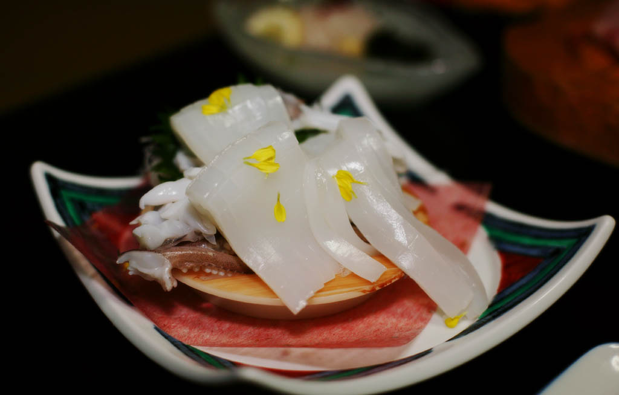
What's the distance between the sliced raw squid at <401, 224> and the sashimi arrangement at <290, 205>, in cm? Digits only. 3.5
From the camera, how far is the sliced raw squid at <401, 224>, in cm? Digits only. 20.7
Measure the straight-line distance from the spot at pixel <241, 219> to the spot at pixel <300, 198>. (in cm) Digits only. 1.9
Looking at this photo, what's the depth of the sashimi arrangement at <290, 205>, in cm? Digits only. 20.1
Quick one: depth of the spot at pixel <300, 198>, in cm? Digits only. 20.2
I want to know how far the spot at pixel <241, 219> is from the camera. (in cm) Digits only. 19.5
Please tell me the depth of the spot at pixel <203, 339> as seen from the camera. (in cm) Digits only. 20.1
